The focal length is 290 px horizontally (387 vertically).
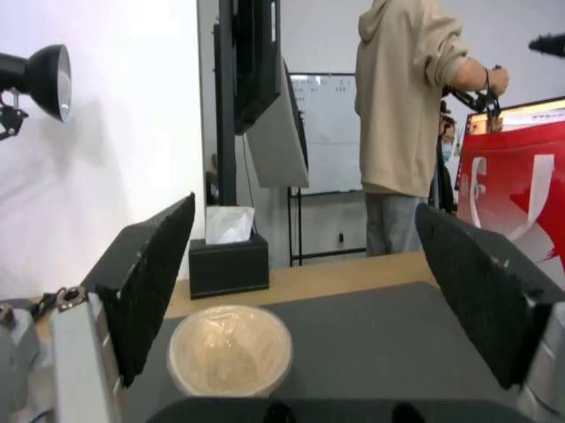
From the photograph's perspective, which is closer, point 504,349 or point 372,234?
point 504,349

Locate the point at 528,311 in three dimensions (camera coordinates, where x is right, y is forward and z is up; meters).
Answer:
(0.062, 0.072, -0.019)

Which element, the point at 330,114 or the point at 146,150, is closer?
the point at 146,150

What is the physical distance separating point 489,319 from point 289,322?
0.519 metres

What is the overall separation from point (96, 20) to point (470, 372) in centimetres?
101.3

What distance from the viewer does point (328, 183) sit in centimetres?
310.6

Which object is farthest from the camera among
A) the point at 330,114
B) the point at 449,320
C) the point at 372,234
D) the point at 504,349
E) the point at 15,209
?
the point at 330,114

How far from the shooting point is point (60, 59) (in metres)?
0.594

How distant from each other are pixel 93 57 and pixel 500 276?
947 millimetres

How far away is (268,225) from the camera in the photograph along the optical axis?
328.2 centimetres

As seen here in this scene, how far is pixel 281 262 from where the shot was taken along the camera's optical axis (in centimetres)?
334.1

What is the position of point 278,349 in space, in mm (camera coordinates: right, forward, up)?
(-7, 362, -132)

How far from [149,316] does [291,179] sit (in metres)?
1.988

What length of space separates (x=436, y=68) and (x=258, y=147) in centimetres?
128.8

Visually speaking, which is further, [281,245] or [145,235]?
[281,245]

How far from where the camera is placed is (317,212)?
3319mm

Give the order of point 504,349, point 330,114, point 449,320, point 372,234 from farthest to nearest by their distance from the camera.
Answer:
point 330,114, point 372,234, point 449,320, point 504,349

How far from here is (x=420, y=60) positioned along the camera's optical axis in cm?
116.0

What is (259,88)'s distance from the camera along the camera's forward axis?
0.857 m

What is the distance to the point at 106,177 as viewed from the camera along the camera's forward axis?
797 millimetres

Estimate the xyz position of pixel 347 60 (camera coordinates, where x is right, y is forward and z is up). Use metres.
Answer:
(0.697, 3.132, 1.244)

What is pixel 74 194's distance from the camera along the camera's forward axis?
0.790m

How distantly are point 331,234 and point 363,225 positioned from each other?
0.397m
